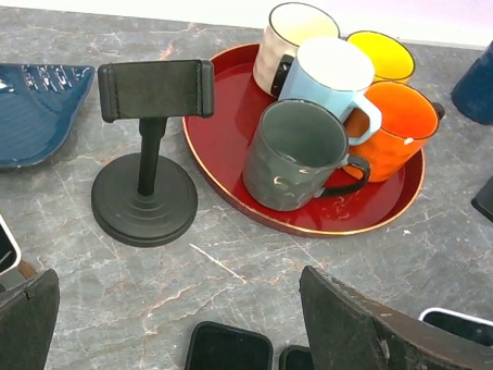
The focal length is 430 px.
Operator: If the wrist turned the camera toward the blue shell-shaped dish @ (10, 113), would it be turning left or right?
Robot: left
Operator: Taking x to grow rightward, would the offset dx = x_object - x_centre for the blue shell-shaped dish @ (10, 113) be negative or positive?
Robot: negative
